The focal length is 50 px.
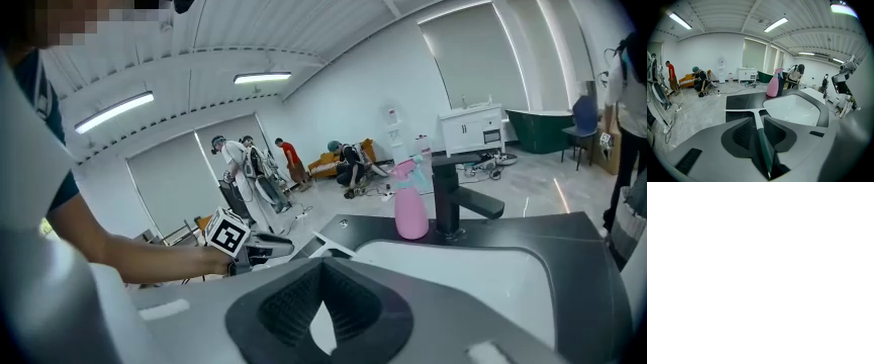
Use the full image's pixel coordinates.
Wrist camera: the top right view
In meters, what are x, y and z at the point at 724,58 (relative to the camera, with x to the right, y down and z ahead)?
(-1.802, -1.712, 2.193)

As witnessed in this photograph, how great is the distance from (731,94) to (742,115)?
1755 millimetres

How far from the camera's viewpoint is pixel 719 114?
3.100ft

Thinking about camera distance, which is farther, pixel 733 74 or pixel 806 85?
pixel 806 85

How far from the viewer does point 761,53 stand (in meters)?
3.083

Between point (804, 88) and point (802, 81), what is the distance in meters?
0.597

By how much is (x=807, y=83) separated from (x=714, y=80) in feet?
21.637

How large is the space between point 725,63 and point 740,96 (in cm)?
301.4

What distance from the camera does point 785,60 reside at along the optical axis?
398.5cm

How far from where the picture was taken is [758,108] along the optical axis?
10.28 inches

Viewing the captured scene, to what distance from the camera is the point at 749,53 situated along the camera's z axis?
9.004 feet

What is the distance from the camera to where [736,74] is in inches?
113.69

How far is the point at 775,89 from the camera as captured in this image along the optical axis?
352 millimetres

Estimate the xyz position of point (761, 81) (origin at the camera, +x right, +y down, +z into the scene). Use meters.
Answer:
(0.069, -0.642, 3.441)

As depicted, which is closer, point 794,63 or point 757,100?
point 757,100

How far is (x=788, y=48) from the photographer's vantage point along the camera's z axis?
10.573ft

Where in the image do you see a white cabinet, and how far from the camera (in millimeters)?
(746, 75), 2756 millimeters

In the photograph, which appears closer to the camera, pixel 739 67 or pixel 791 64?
pixel 739 67
